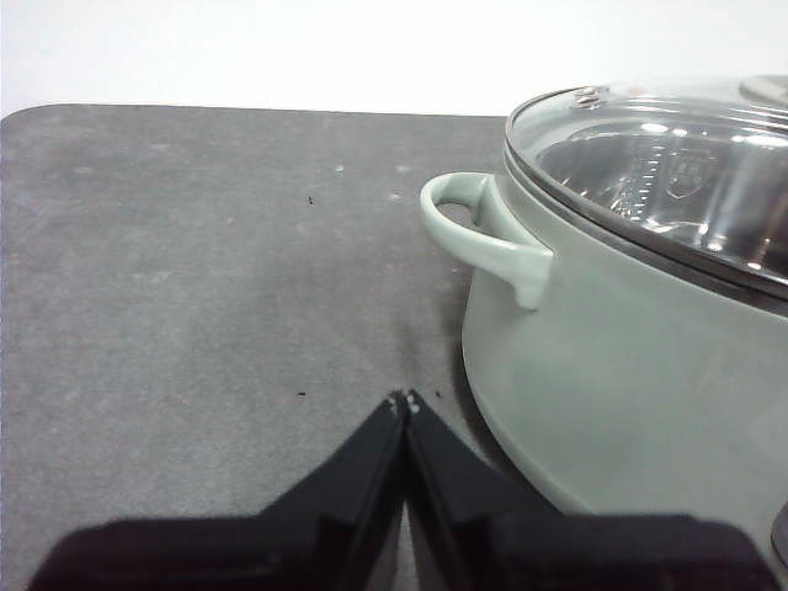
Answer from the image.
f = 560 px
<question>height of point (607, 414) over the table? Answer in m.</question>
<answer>0.077 m</answer>
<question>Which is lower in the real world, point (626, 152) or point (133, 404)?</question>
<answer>point (133, 404)</answer>
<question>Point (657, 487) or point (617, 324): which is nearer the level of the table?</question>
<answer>point (657, 487)</answer>
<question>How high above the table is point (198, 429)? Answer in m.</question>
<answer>0.000 m</answer>
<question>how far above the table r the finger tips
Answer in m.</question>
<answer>0.121 m</answer>
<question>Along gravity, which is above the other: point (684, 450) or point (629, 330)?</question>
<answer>point (629, 330)</answer>
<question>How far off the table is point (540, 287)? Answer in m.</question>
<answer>0.111 m</answer>
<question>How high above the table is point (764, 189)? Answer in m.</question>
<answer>0.096 m</answer>
